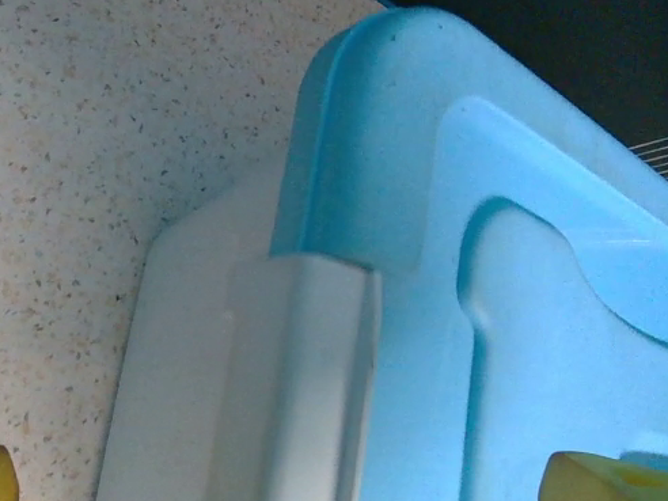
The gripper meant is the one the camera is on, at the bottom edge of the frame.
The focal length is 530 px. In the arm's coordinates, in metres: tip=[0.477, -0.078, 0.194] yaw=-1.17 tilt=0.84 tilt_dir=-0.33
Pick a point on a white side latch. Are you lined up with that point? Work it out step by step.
White side latch: at (283, 407)
Where the gripper would land, going straight down: (263, 474)
Offset right in the image: about 0.005 m
Offset up in the image: about 0.011 m
Image right, in the arm's axes = (cos(yaw), sin(yaw)) = (cos(-1.17), sin(-1.17)) = (0.390, -0.921)
Image up, in the arm's axes = (-sin(yaw), cos(yaw)) = (0.921, 0.390)
Move = offset right * image right + offset up * image up = 0.005 * (0.390, -0.921) + 0.011 * (0.921, 0.390) = (0.012, 0.000) m
New position = tip + move = (0.477, -0.078) + (0.012, 0.000) = (0.489, -0.078) m
Length of the move = sqrt(0.012^2 + 0.000^2) = 0.012 m
Lined up (within 0.02 m)? 0.012 < 0.02, so yes
